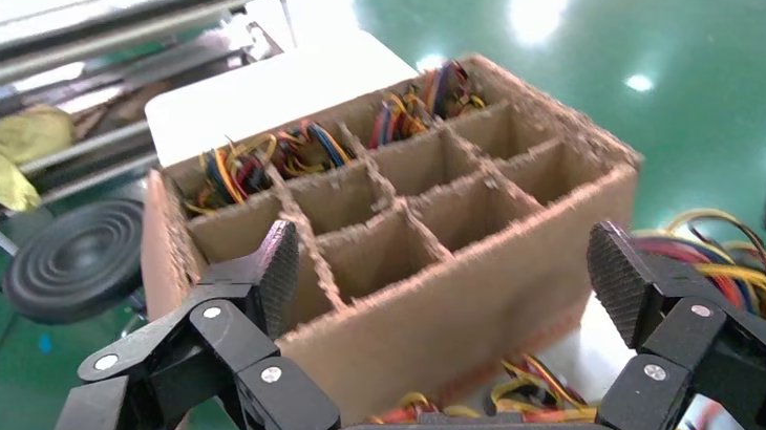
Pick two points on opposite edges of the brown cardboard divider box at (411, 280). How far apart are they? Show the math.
Real span ≈ 33.3 cm
Opposite edges: (346, 101), (455, 398)
Apparent span = √((455 - 346)² + (398 - 101)²) = 316 px
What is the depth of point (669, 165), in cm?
169.7
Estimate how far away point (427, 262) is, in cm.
41.4
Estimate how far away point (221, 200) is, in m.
0.467
